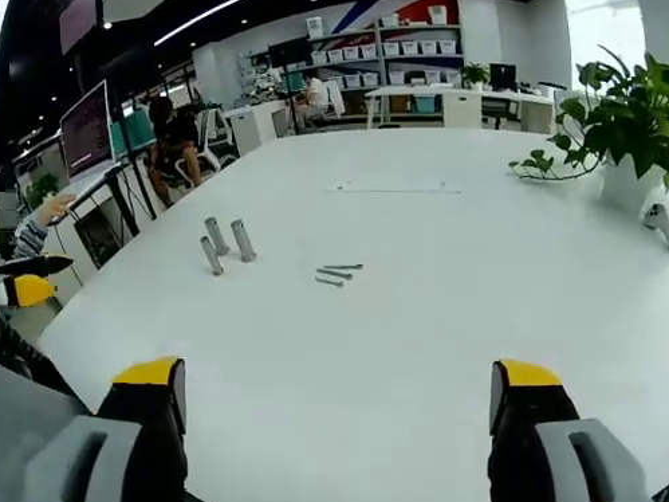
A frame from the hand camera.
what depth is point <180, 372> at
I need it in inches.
5.1in
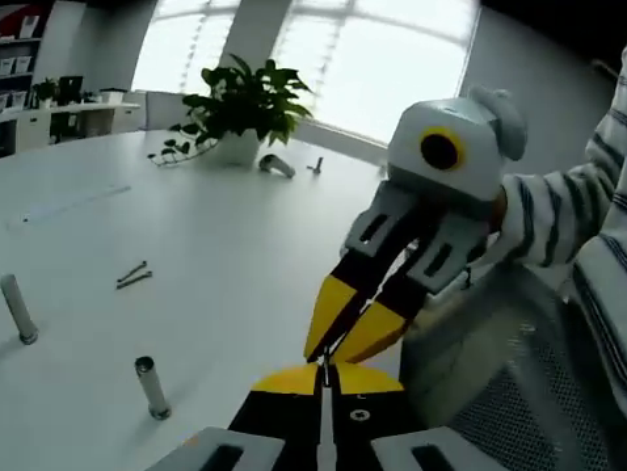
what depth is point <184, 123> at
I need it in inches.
51.2in
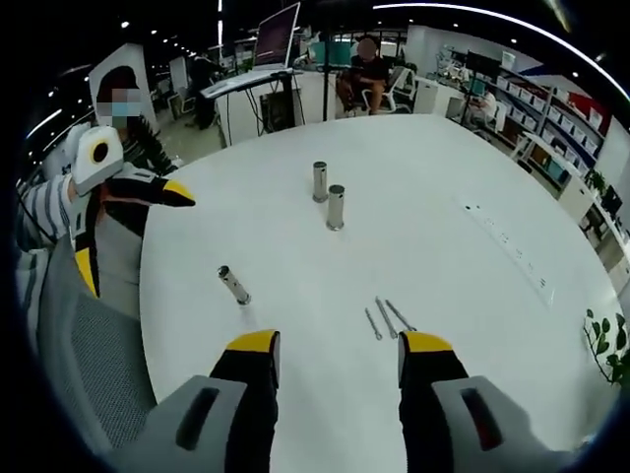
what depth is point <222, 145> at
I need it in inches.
82.3in
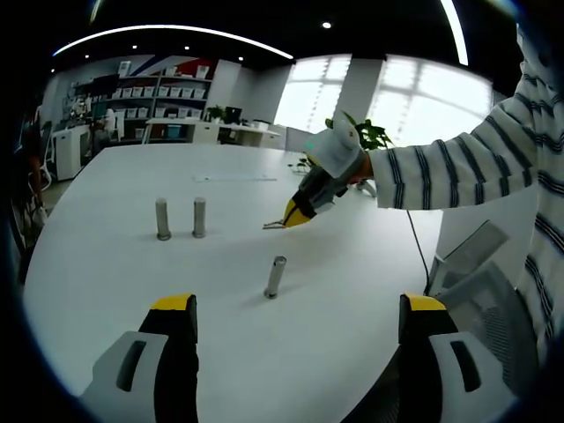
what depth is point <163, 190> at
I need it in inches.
14.7in
